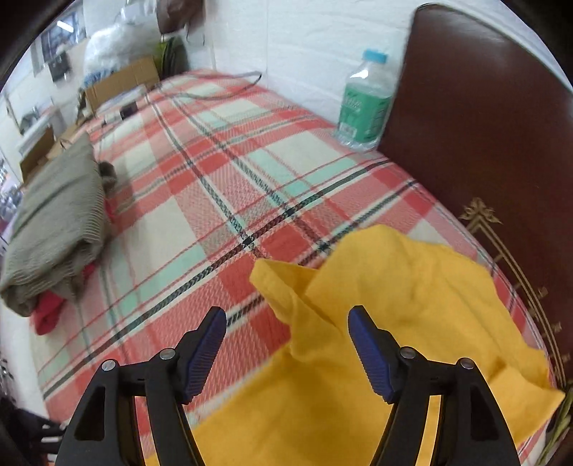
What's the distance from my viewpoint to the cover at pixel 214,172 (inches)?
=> The depth is 9.8 inches.
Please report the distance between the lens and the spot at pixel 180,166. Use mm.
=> 257 millimetres or so.
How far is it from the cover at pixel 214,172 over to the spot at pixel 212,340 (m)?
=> It's about 0.217 metres.
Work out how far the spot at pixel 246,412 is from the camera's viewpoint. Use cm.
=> It's about 13.1 centimetres away.
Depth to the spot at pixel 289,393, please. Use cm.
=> The spot at pixel 289,393 sits about 13.9 centimetres away.
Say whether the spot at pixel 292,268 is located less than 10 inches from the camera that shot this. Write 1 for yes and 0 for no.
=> 1
